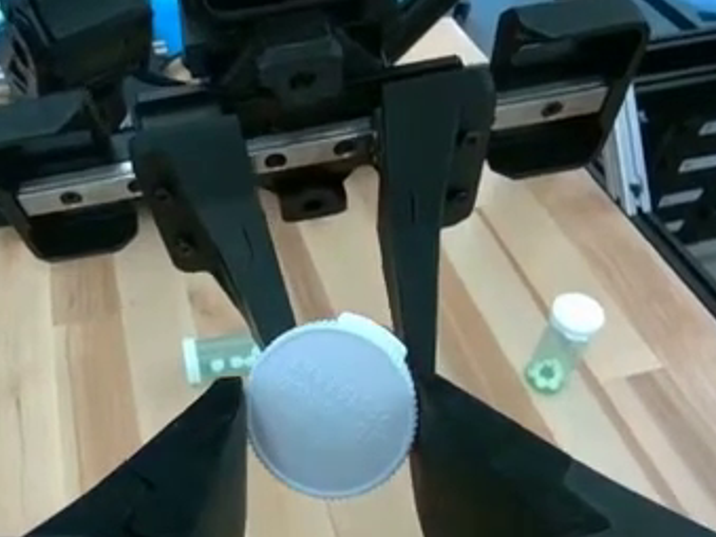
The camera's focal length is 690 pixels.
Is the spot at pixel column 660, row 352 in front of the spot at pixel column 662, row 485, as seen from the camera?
no
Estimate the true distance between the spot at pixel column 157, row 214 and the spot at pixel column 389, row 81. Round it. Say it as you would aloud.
three inches
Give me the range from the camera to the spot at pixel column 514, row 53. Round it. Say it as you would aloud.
eight inches
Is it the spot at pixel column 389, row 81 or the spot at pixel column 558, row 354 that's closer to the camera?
the spot at pixel column 389, row 81
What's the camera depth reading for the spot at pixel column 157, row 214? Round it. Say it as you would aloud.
seven inches
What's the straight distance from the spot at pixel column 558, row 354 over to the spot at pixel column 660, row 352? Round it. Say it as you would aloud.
three inches
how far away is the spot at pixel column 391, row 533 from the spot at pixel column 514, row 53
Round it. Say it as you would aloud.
ten inches
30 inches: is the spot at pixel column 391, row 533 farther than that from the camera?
no
